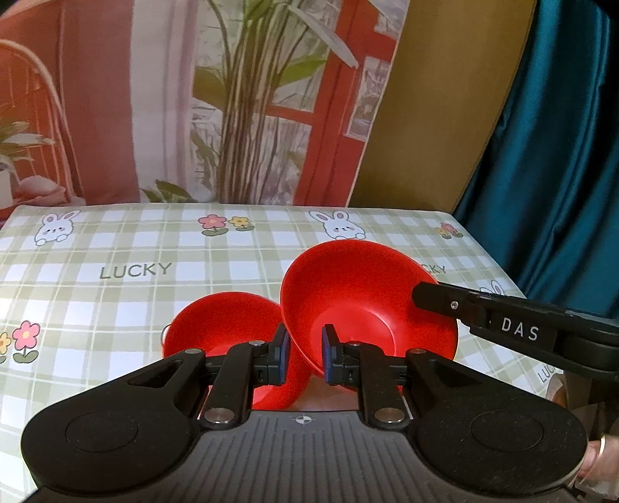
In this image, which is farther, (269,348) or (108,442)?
(269,348)

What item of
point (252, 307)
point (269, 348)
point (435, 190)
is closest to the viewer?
point (269, 348)

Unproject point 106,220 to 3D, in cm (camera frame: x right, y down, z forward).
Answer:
(-27.9, -5.7, 33.1)

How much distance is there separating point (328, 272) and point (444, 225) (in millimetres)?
472

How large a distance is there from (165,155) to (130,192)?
3.72 inches

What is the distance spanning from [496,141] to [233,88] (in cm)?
53.5

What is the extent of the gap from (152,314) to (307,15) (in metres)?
0.395

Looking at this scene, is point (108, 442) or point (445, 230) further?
point (445, 230)

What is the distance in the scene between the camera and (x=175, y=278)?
295mm

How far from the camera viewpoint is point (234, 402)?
64 mm

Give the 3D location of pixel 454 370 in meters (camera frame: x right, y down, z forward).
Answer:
(0.046, 0.034, 0.077)

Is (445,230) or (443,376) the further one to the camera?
(445,230)

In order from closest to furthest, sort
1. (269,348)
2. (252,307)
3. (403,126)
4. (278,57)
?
(269,348) → (252,307) → (278,57) → (403,126)

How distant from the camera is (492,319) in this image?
0.457ft

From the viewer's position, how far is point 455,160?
19.52 inches

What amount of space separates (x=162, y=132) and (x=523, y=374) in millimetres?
629

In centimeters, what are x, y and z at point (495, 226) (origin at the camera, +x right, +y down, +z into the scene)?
(43.9, -8.1, 55.9)

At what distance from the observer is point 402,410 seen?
0.060 metres

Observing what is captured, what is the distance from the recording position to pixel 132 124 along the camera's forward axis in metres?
0.320

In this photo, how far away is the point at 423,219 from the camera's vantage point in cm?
56.6

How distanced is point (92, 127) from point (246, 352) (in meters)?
0.417

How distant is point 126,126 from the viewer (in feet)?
1.047

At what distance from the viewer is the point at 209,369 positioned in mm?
88
